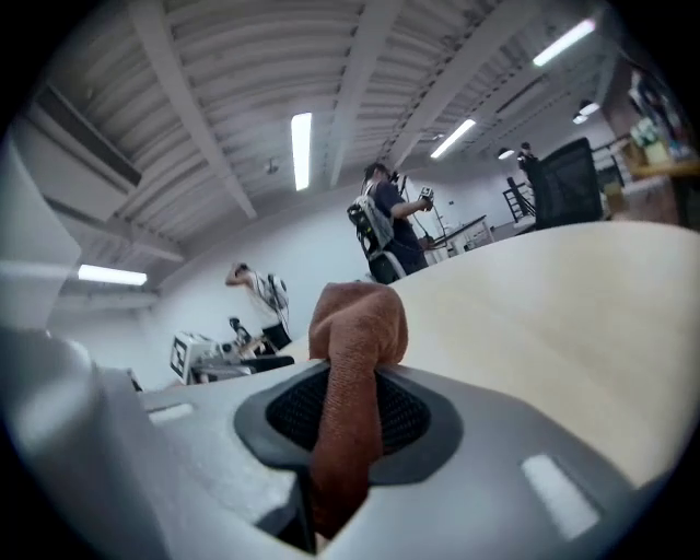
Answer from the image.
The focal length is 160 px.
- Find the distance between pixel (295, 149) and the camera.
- About 1.601 meters.
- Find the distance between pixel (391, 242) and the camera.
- About 1.091 meters.
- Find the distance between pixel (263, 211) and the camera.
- About 3.113 meters.
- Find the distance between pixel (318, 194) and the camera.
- About 3.424 meters.
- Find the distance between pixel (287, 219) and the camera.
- About 3.235 meters.
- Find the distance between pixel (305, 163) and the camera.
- About 1.935 meters.
